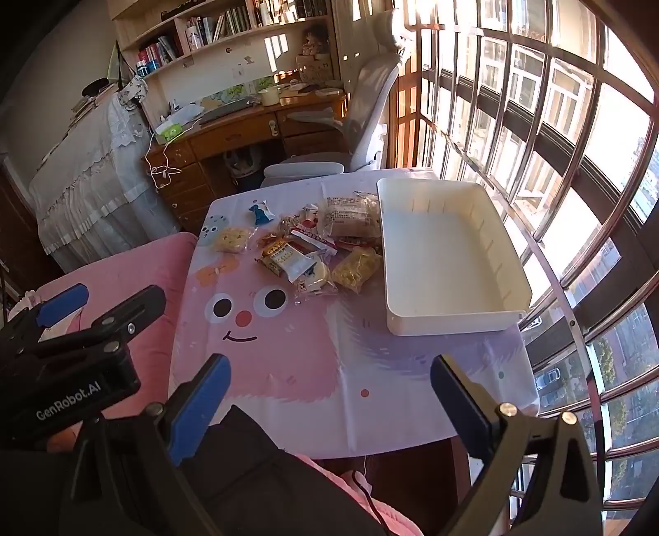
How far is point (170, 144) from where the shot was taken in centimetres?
99.4

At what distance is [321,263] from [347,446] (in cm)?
30.2

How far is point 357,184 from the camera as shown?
624 mm

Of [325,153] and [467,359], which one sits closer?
[467,359]

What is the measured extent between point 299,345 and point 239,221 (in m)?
0.374

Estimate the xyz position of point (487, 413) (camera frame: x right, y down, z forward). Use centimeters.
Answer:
(5.5, 4.5, 6.7)

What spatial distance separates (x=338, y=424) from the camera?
33.0cm

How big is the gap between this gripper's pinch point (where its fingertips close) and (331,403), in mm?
261

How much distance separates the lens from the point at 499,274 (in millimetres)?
407

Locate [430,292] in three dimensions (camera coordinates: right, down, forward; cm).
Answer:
(17.8, 1.5, 42.5)

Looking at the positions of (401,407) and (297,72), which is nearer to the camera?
(401,407)

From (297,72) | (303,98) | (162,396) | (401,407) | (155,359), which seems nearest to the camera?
(401,407)

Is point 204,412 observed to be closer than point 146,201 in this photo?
Yes

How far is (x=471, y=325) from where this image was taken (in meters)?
0.338

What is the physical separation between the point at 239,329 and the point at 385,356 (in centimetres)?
26.2

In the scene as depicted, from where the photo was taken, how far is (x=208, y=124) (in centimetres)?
101.3

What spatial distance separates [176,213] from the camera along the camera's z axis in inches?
54.75

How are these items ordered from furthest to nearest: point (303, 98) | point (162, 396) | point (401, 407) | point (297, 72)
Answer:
point (297, 72), point (303, 98), point (162, 396), point (401, 407)

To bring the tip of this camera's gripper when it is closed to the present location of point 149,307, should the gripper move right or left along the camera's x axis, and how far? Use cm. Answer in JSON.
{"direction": "left", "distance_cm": 9.9}

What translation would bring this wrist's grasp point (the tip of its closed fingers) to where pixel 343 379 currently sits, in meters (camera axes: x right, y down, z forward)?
(0.019, 0.110, 0.237)

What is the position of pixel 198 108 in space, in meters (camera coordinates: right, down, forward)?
(-0.872, -1.159, 1.189)

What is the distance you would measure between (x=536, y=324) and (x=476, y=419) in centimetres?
56.5

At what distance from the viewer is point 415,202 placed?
521 millimetres

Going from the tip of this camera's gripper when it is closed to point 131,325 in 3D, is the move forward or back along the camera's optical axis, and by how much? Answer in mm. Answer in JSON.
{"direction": "back", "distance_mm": 37}

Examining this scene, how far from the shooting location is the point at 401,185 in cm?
49.0

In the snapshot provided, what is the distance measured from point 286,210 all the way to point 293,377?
40.1 cm

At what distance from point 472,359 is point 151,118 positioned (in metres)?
1.918
